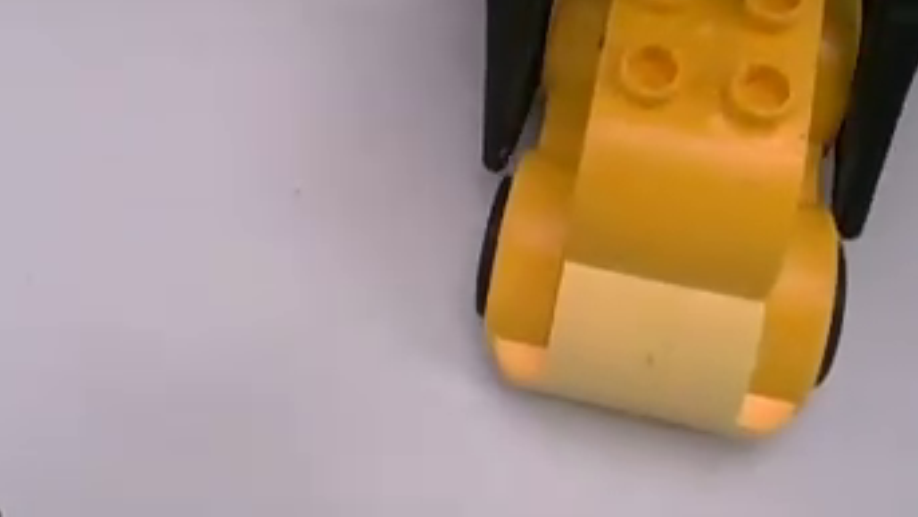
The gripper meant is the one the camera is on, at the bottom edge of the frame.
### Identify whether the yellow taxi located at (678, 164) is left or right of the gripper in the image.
Right.

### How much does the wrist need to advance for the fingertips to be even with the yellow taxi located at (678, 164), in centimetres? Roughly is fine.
About 7 centimetres.

